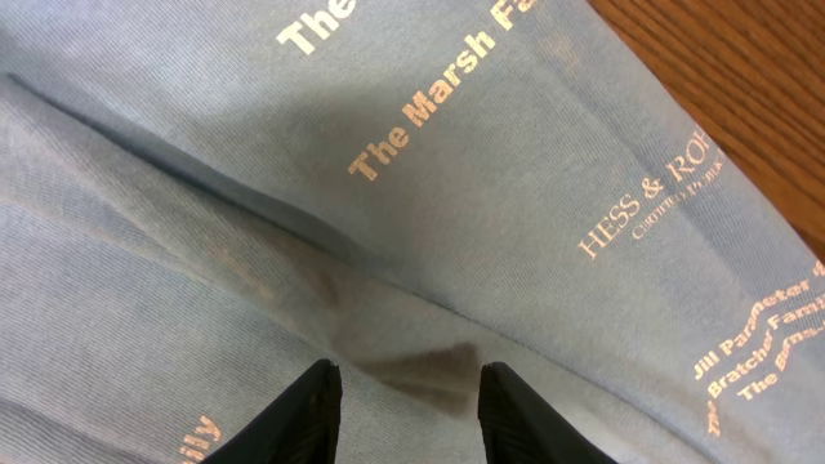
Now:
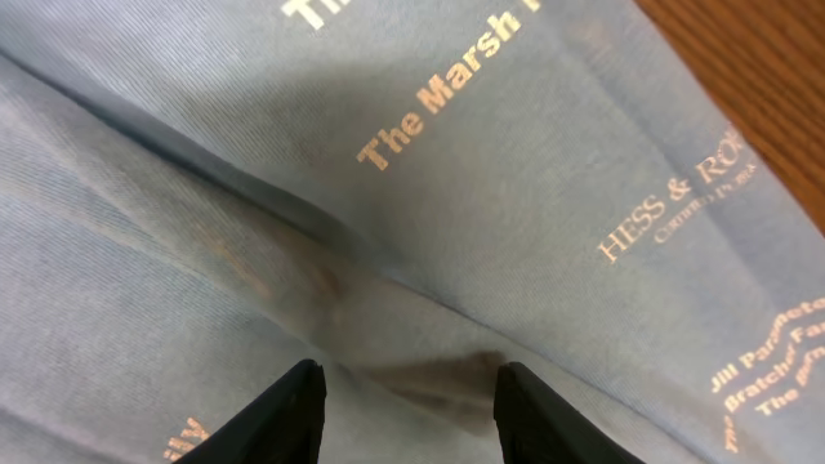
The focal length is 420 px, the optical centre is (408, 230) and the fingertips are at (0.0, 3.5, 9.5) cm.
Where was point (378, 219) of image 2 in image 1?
[371, 226]
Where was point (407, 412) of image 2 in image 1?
[403, 403]
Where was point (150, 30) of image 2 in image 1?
[157, 61]
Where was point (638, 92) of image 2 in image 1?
[608, 99]
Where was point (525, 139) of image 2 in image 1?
[505, 147]
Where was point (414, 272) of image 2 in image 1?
[406, 273]
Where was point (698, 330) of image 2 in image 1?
[678, 320]
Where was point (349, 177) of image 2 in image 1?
[342, 188]
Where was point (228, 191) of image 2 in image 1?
[232, 204]
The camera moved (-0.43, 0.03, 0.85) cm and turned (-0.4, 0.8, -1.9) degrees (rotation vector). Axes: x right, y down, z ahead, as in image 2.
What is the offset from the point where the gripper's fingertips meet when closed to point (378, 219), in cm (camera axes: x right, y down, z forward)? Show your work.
Match in image 1: (371, 226)
Lens distortion: small
Without the rotation = (371, 226) rotated by (0.4, -0.8, 1.9) degrees = (365, 222)
Disparity in x = 365 - 378 = -13 px
Pixels from centre = 365 - 408 = -43 px
Depth = (focal length * move right - pixels from centre * move ahead) / disparity = (420 * (-0.43) - (-43) * 0.85) / (-13) = (-180.6 - (-36.55)) / (-13) = -144.05 / (-13) = 11.1 cm
Right of the camera = (x - centre x) * depth / focal length = (378 - 408) * 11.1 / 420 = -0.8 cm
Down from the camera = (y - centre y) * depth / focal length = (219 - 230) * 11.1 / 420 = -0.3 cm
From the fingertips = (right, down, depth) - fingertips = (-0.8, -0.3, 11.1) - (0.0, 3.5, 9.5) = (-0.8, -3.8, 1.6) cm
Would closing now pinch that exact spot? no
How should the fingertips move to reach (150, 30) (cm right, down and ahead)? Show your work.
Match in image 1: (157, 61)
Lens distortion: small
Without the rotation = (157, 61) rotated by (0.4, -0.8, 1.9) degrees = (154, 48)
Disparity in y = 48 - 30 = 18 px
Pixels from centre = 48 - 230 = -182 px
Depth = (focal length * move down - pixels from centre * move ahead) / disparity = (420 * 0.03 - (-182) * 0.85) / 18 = (12.6 - (-154.7)) / 18 = 167.3 / 18 = 9.3 cm
Right of the camera = (x - centre x) * depth / focal length = (150 - 408) * 9.3 / 420 = -5.7 cm
Down from the camera = (y - centre y) * depth / focal length = (30 - 230) * 9.3 / 420 = -4.4 cm
From the fingertips = (right, down, depth) - fingertips = (-5.7, -4.4, 9.3) - (0.0, 3.5, 9.5) = (-5.7, -7.9, -0.2) cm
Would closing now pinch that exact spot? no
